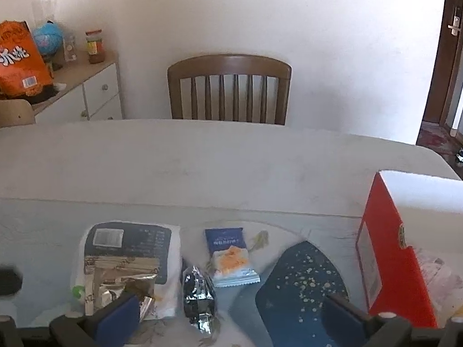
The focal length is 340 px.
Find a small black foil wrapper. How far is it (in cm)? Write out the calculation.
Location: (200, 295)
Opposite edges: (197, 268), (200, 332)
Size in pixels = sqrt((200 - 197)**2 + (332 - 268)**2) = 64 px
Actual size ~ 6.1 cm
Depth = focal length * actual size / size in pixels = 340 * 6.1 / 64 = 32.4 cm
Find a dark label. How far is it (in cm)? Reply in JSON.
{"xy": [127, 243], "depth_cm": 32.5}
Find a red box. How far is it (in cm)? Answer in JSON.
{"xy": [388, 259], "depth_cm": 28.9}
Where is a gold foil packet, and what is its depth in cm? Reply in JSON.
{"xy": [114, 282], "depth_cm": 28.3}
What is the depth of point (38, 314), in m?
0.31
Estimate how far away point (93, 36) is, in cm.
105.2
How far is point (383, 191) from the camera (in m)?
0.32
